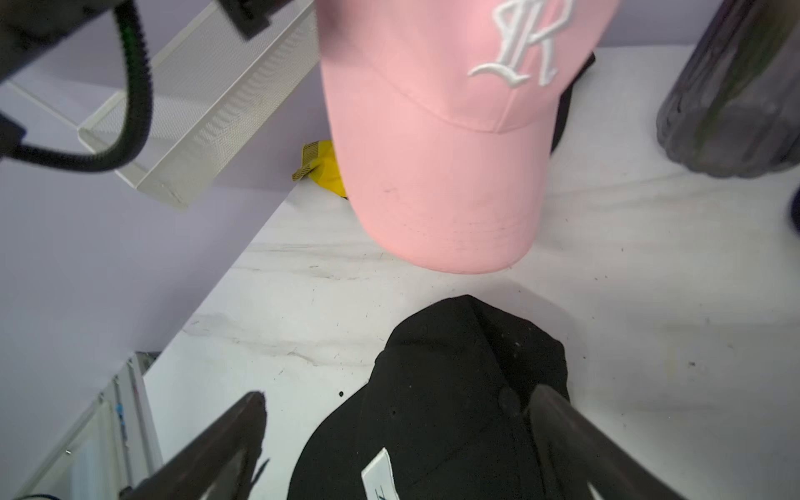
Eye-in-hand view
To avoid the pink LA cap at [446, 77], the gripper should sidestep left.
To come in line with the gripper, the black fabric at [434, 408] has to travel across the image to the left.
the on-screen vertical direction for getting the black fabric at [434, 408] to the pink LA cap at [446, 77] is up
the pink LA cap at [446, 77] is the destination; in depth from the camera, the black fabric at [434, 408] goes closer
